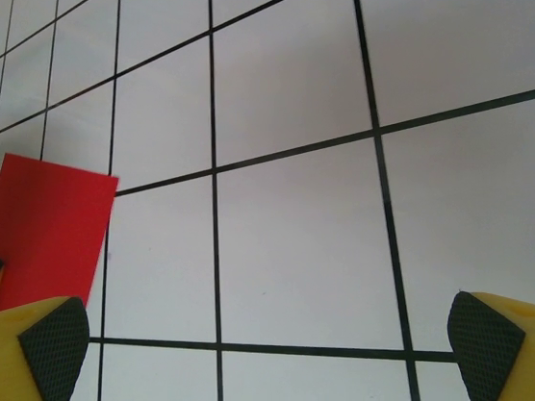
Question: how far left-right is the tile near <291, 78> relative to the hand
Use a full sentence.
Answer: The left-right offset of the tile near <291, 78> with respect to the end effector is 1.5 cm right.

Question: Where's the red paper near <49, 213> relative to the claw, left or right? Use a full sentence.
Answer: Relative to the end effector, the red paper falls on the left.

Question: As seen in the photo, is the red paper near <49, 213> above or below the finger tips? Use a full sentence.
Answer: In the photo, the red paper near <49, 213> is above the finger tips.

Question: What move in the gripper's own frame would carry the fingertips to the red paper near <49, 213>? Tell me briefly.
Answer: Move 18.1 cm left, 10.0 cm down and 20.3 cm forward.

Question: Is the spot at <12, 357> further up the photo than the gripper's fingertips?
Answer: No.

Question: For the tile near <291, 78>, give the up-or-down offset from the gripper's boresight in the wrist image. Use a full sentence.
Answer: Measured in the wrist cam image, the tile near <291, 78>'s vertical distance from the end effector's aim line is 2.4 cm up.

